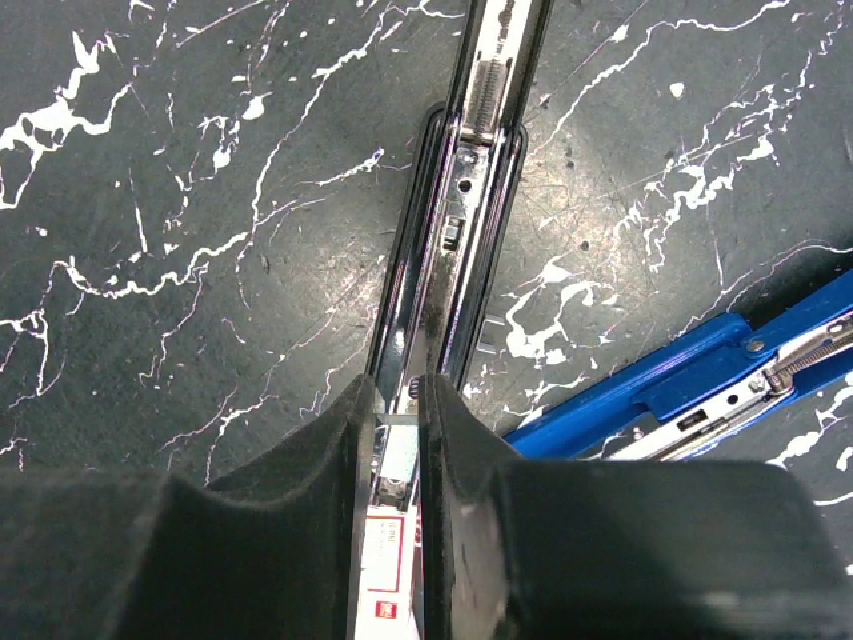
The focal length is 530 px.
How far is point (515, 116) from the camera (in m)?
0.159
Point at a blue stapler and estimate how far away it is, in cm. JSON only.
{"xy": [700, 390], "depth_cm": 18.2}
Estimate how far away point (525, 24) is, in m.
0.152
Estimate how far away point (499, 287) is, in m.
0.202
